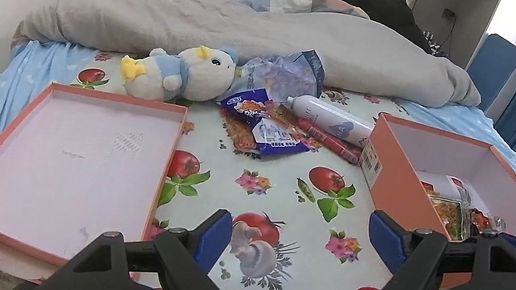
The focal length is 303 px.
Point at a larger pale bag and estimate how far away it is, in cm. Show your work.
Position in the image: (280, 74)
Endpoints: (231, 84), (325, 73)
Apparent size = √((325 - 231)² + (84 - 73)²) = 95 px
Physical size ≈ 21.6 cm
Distance = focal length · physical size / apparent size = 303 · 21.6 / 95 = 68.9 cm
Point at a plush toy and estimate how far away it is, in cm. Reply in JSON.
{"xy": [185, 76], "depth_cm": 54.6}
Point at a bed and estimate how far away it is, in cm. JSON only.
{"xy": [298, 183], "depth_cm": 51.4}
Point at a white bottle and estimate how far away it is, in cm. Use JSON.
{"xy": [330, 121], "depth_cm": 64.3}
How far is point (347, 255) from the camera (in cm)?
41.7
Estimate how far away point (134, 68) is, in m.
0.483
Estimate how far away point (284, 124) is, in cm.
60.7
